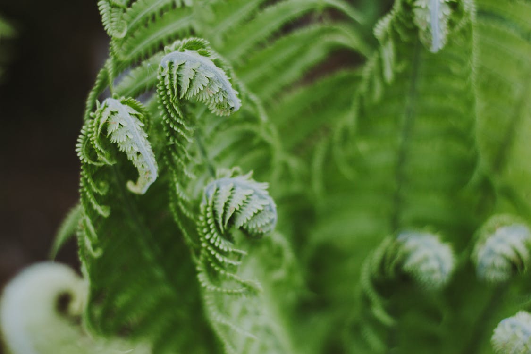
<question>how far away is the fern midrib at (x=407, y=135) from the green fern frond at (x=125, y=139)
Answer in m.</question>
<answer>Around 0.264 meters</answer>
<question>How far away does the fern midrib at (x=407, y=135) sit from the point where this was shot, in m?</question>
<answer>Around 0.634 meters</answer>
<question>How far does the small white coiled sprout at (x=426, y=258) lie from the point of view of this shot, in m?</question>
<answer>Around 0.567 meters</answer>
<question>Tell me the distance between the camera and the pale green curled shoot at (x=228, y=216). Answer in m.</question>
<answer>Around 0.473 meters</answer>
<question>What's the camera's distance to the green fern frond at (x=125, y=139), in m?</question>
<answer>Around 0.444 meters</answer>
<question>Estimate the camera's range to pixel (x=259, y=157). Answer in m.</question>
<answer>Around 0.600 meters</answer>
